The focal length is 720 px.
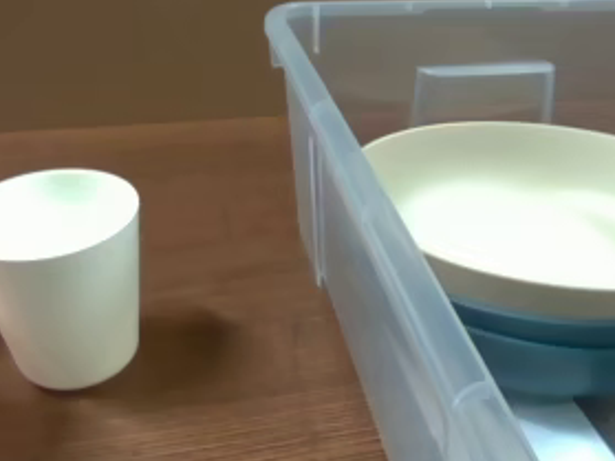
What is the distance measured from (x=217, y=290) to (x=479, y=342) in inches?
6.64

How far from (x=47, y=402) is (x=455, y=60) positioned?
0.29 meters

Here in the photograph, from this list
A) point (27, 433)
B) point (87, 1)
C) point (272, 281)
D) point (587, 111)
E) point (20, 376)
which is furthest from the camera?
point (87, 1)

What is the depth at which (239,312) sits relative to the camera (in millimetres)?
385

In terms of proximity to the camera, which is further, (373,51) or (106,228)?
(373,51)

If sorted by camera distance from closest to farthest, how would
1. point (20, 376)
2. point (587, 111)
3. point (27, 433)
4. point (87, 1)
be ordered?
1. point (27, 433)
2. point (20, 376)
3. point (587, 111)
4. point (87, 1)

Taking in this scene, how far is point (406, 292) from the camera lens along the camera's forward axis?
0.18 m

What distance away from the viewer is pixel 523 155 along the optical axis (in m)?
0.42

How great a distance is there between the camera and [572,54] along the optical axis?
0.44 metres

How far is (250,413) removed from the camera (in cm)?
32.1

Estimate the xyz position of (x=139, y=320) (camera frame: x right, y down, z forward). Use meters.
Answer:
(-0.087, 0.048, 0.378)

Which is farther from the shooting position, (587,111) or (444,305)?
(587,111)

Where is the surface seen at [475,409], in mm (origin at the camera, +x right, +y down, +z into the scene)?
(35, 37, 146)

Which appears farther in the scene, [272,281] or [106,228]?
[272,281]

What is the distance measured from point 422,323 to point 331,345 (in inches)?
7.58

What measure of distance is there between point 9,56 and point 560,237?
41.9cm

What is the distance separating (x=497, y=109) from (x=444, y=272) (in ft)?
0.66

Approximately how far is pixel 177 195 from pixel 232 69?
0.14 m

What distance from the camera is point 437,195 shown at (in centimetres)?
40.4

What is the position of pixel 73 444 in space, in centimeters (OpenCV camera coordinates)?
(-9.9, 9.1, 30.7)

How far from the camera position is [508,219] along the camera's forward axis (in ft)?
1.30

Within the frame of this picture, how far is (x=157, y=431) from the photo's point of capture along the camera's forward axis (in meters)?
0.31

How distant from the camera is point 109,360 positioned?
1.093 ft
